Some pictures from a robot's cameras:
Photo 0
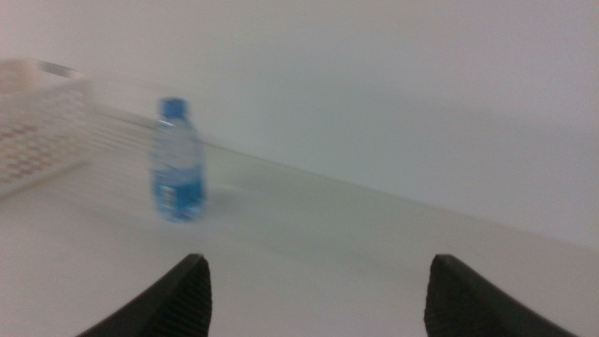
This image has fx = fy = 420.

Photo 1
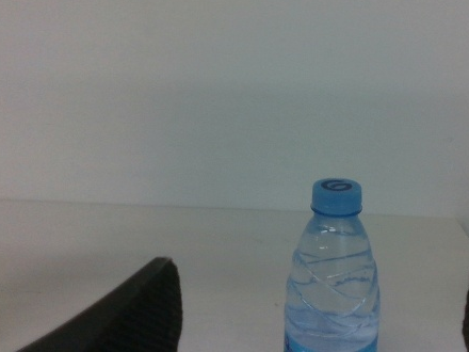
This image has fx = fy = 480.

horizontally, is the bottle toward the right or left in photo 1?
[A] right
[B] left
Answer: [A]
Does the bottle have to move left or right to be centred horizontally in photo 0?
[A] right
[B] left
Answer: [A]
